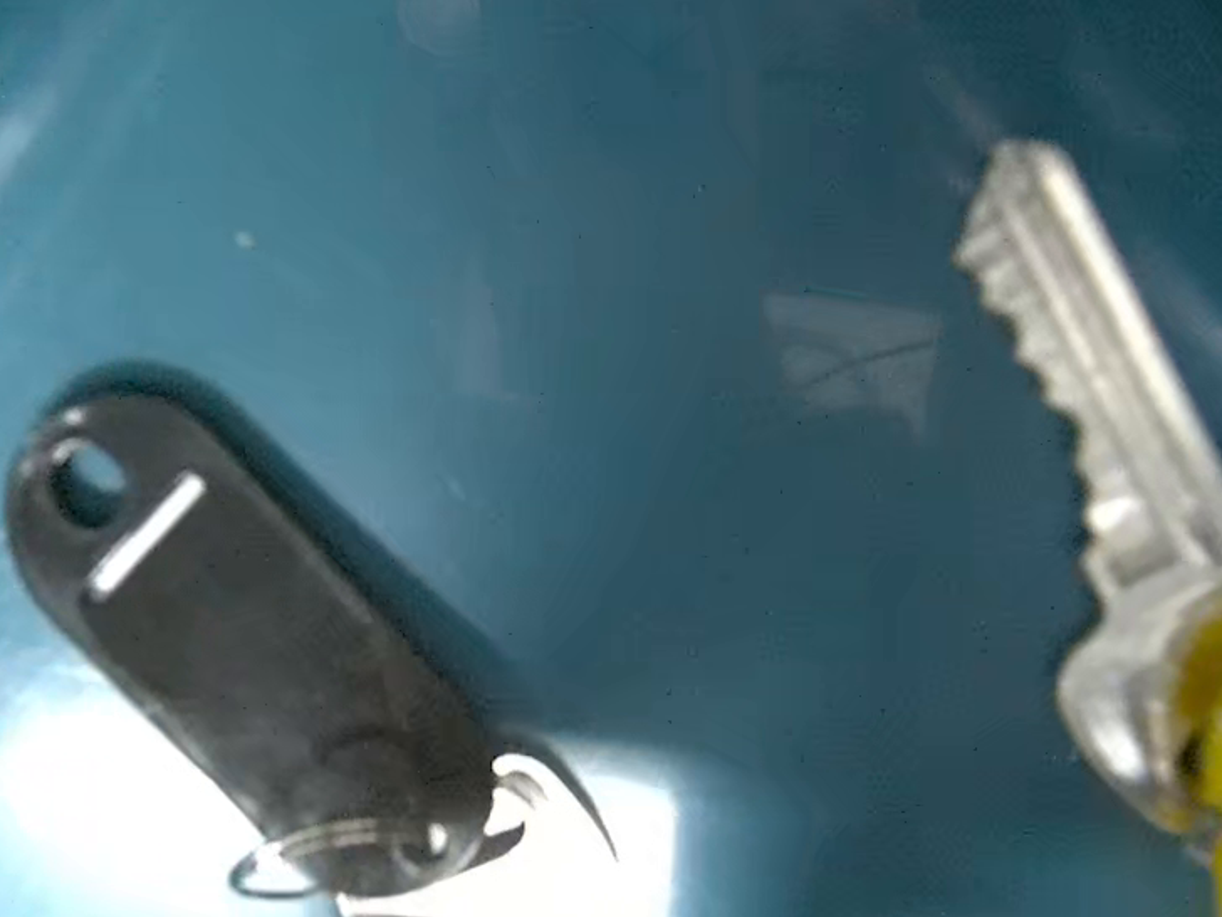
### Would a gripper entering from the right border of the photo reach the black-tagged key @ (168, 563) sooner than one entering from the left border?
no

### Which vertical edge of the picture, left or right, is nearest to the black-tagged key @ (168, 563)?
left

